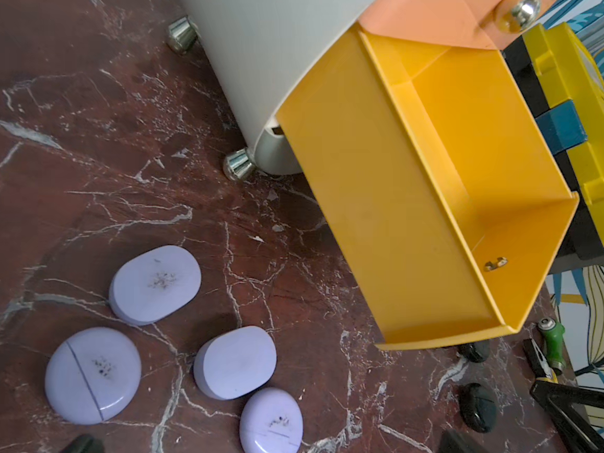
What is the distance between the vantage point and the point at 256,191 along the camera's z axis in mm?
332

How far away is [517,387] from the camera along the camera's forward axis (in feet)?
1.666

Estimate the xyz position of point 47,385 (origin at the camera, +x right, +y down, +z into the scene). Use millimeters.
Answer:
(-136, 80, 171)

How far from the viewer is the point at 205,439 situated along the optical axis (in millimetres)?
227

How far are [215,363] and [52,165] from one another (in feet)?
0.545

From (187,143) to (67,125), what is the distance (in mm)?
90

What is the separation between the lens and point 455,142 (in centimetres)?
36.6

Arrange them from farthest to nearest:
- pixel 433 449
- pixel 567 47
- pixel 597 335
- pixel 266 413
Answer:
pixel 597 335, pixel 567 47, pixel 433 449, pixel 266 413

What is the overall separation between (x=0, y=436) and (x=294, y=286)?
0.222 meters

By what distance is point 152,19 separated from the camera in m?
0.323

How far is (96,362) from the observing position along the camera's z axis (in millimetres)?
184

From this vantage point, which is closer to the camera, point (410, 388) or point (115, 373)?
point (115, 373)

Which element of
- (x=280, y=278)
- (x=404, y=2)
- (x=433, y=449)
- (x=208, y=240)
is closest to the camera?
(x=404, y=2)

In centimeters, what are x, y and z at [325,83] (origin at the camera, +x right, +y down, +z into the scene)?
(1.1, -7.1, 19.6)

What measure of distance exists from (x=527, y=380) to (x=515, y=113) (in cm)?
39.2

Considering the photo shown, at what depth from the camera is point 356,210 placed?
8.30 inches

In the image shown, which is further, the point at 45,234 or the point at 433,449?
the point at 433,449

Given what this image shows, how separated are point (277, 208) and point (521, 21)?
0.700 feet

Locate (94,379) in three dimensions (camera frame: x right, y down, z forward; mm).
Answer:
(-115, 80, 181)

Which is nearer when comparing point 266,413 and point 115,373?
point 115,373

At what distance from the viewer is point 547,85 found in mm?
583

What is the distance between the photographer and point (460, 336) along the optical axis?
0.186m

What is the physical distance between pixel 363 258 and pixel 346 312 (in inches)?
5.77
